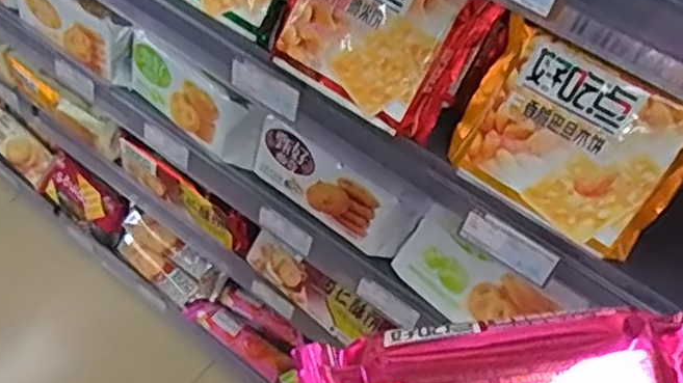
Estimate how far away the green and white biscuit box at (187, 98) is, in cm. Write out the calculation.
Endpoints: (131, 53), (255, 147)
Real size ≈ 18.2 cm
Size in the image = √((255 − 131)² + (147 − 53)²) = 156 px
Focal length ≈ 690 px
Distance = focal length × real size ÷ size in the image = 690 × 18.2 ÷ 156 = 80.5 cm
